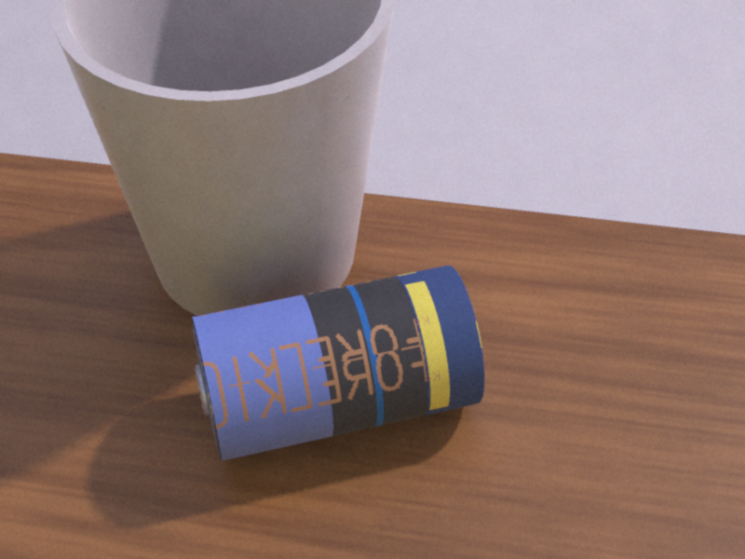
Operator: In this photo, does the spot at pixel x=172, y=6 lie less than 5.7 in from the point the shot was taken from?
A. No B. Yes
Robot: A
Operator: Tell me how far it is between the cup at x=238, y=155 and the spot at pixel x=556, y=350.
A. 5.7 in B. 3.8 in C. 2.6 in
Robot: B
Operator: Report the depth value at the battery at x=338, y=361.
A. 10.9 in B. 5.8 in
Robot: A
